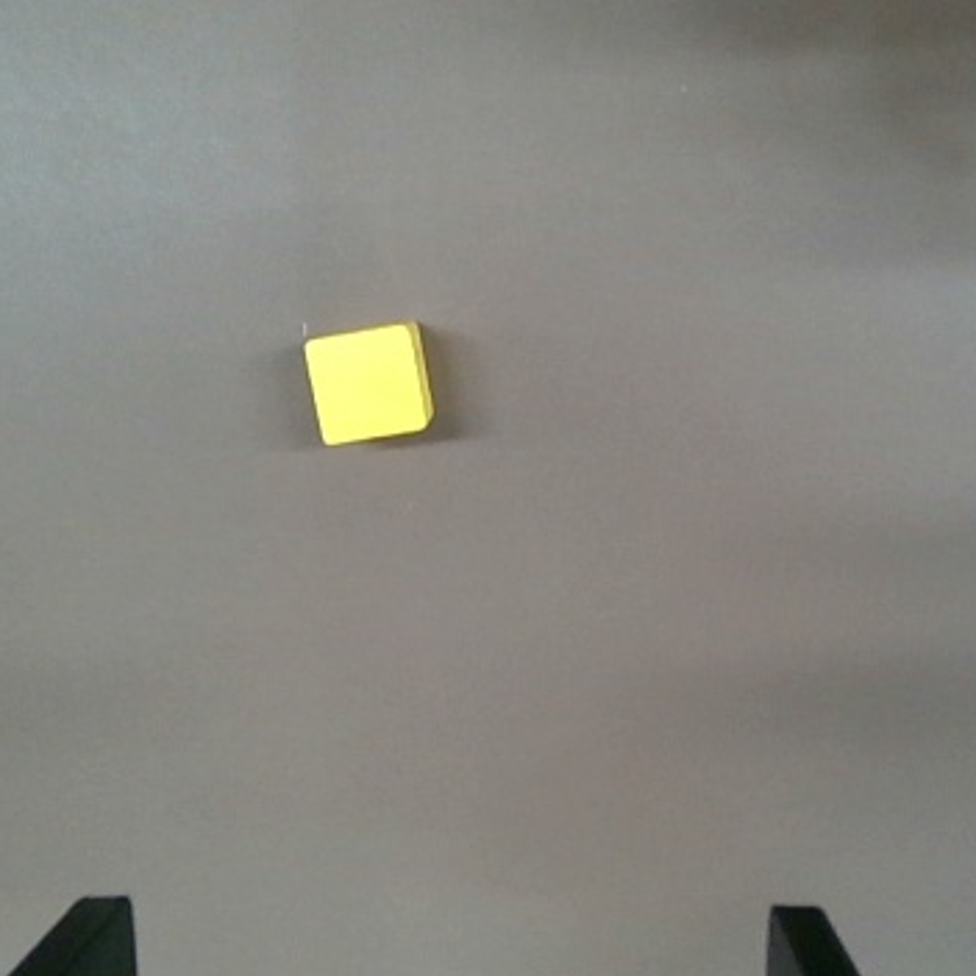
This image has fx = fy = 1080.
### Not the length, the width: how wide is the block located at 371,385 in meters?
0.056 m

